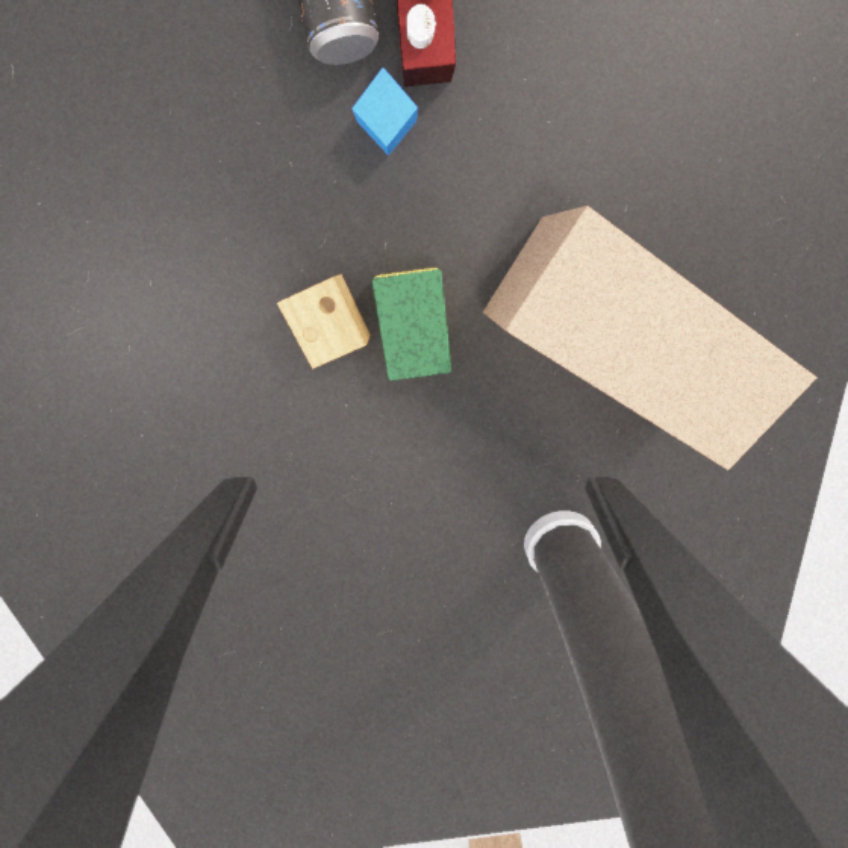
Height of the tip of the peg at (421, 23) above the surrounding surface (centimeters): 1.2 cm
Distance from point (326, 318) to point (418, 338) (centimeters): 8.4 cm
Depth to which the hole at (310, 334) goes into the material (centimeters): 0.4 cm
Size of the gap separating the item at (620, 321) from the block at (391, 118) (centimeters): 13.8 cm
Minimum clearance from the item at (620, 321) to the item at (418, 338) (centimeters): 4.0 cm
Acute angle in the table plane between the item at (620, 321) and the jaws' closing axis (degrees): 31°
